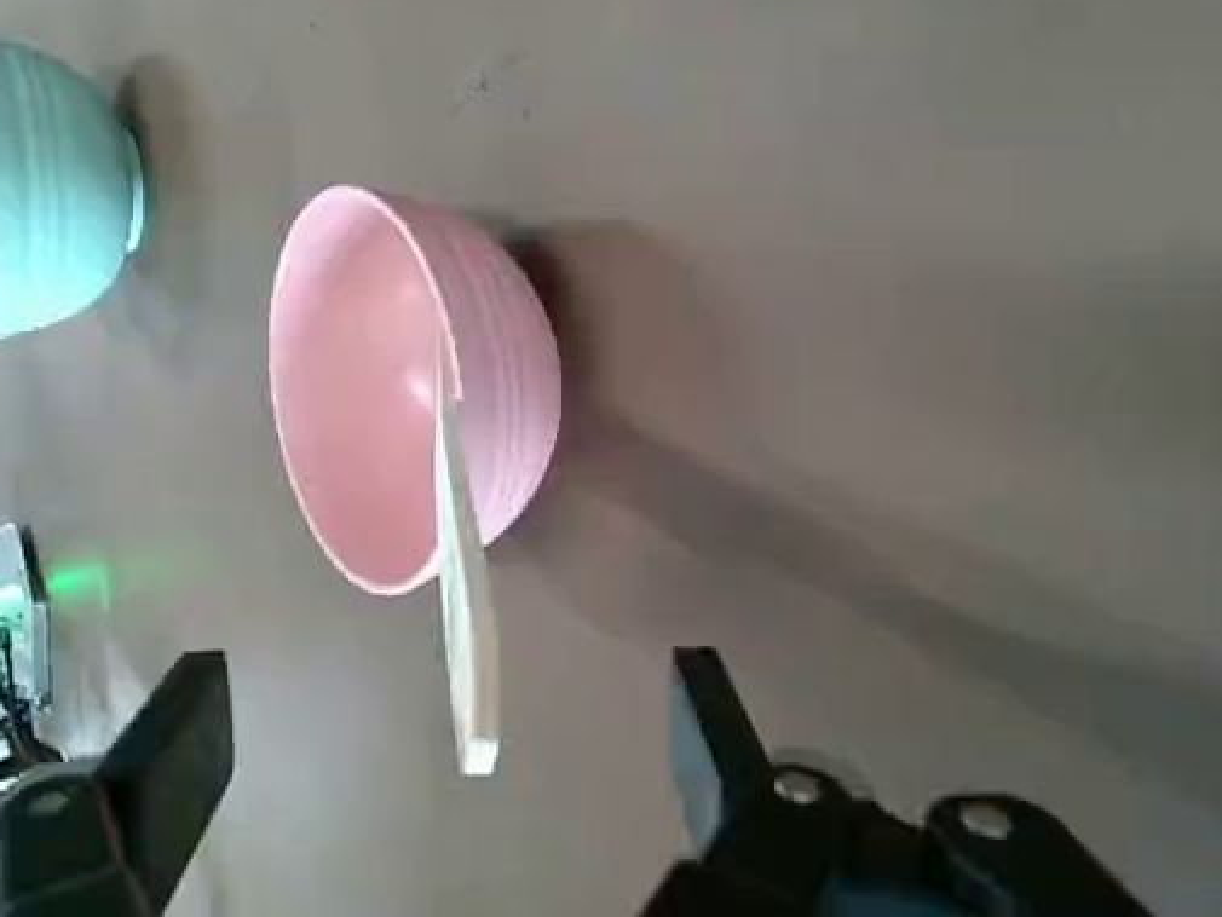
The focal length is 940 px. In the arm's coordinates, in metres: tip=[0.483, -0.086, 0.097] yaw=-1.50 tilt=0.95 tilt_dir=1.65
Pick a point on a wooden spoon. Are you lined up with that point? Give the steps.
Wooden spoon: pixel (465, 591)
Where the gripper would land if lowered straight down: (828, 544)
Gap right in the picture ≈ 0.006 m, ignoring height (the point only appears left of the landing spot because of the viewpoint)
Gap up in the picture ≈ 0.016 m, ignoring height (the point only appears below the landing spot because of the viewpoint)
Picture right, in the arm's axes = (cos(yaw), sin(yaw)) = (cos(-1.50), sin(-1.50)) = (0.071, -0.997)
Picture up, in the arm's axes = (-sin(yaw), cos(yaw)) = (0.997, 0.071)
Move = gap right × picture right + gap up × picture up = 0.006 × (0.071, -0.997) + 0.016 × (0.997, 0.071) = (0.016, -0.005) m
New position = tip + move = (0.483, -0.086) + (0.016, -0.005) = (0.499, -0.091) m
Distance to move = √(0.016² + (-0.005)²) = 0.017 m
Lined up (within 0.02 m)? 0.017 < 0.02, so yes
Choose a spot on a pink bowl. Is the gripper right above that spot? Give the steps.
Pink bowl: pixel (412, 393)
Where the gripper would land if lowered straight down: (828, 544)
Gap right in the picture ≈ -0.156 m
Gap up in the picture ≈ 0.015 m
Picture right, in the arm's axes = (cos(yaw), sin(yaw)) = (cos(-1.50), sin(-1.50)) = (0.071, -0.997)
Picture up, in the arm's axes = (-sin(yaw), cos(yaw)) = (0.997, 0.071)
Move = gap right × picture right + gap up × picture up = -0.156 × (0.071, -0.997) + 0.015 × (0.997, 0.071) = (0.004, 0.157) m
New position = tip + move = (0.483, -0.086) + (0.004, 0.157) = (0.487, 0.071) m
Distance to move = √(0.004² + 0.157²) = 0.157 m
Lined up (within 0.02 m)? 0.157 ≥ 0.02, so no
